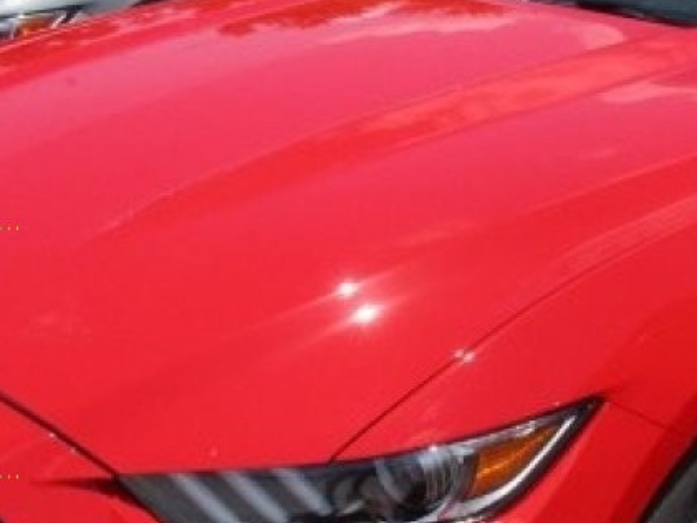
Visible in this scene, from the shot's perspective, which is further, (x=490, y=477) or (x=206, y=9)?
(x=206, y=9)

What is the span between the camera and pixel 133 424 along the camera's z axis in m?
1.59

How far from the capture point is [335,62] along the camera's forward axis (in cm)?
243

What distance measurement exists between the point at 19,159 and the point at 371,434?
0.86m

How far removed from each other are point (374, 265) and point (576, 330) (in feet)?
0.90

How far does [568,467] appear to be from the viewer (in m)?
1.59

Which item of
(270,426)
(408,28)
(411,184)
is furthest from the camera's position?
(408,28)

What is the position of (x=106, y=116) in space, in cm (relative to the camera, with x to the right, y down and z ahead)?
(-39, -24, 224)

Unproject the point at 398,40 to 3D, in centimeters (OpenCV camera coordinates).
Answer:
(10, -42, 255)

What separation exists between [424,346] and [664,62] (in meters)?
1.03

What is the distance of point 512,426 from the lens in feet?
5.15

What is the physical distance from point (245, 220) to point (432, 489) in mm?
498

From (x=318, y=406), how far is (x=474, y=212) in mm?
395

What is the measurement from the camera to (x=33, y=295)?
1.77 metres

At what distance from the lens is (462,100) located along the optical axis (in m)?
2.21

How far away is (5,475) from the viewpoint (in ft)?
5.25

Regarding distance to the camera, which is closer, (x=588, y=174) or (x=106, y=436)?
(x=106, y=436)

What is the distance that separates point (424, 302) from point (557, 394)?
0.66 feet

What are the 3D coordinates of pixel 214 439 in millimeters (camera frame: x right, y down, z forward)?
(-154, 207, 1566)

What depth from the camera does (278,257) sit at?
5.76 ft

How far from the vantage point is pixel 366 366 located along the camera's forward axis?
5.21 ft

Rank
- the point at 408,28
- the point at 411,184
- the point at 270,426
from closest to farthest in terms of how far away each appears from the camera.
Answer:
the point at 270,426 < the point at 411,184 < the point at 408,28
